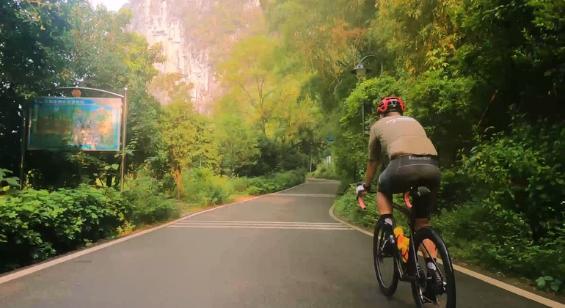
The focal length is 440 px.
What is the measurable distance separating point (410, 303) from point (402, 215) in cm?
444

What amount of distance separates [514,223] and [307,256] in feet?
9.44

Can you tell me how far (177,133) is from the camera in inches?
740

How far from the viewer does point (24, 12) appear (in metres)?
7.93

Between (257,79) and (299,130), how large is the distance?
6.01 m

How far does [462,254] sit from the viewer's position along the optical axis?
6.50m

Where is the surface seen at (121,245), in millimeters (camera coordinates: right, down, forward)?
(-2750, 1560, 7590)

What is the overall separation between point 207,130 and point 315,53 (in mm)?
6843

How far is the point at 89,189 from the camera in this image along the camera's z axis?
816 centimetres

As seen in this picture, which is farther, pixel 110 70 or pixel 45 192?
pixel 110 70

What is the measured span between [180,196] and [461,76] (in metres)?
14.5

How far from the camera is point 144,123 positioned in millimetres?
12422

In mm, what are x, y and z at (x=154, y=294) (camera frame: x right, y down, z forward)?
(-1272, 1395, 4414)

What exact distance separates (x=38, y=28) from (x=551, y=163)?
8.71 metres

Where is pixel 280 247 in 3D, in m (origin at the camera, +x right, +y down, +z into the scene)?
(-0.03, 1.59, 7.54)

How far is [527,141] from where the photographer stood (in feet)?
18.7

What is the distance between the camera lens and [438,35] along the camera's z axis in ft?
29.1

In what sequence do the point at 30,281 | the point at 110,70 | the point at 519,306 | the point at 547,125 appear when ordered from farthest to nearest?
the point at 110,70, the point at 547,125, the point at 30,281, the point at 519,306

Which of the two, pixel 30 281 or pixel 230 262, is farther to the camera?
pixel 230 262

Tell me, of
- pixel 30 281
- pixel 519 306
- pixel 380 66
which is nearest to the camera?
pixel 519 306

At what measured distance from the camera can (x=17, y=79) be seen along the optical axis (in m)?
8.98

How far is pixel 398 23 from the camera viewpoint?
9.68 metres

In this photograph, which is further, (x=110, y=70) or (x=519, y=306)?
(x=110, y=70)
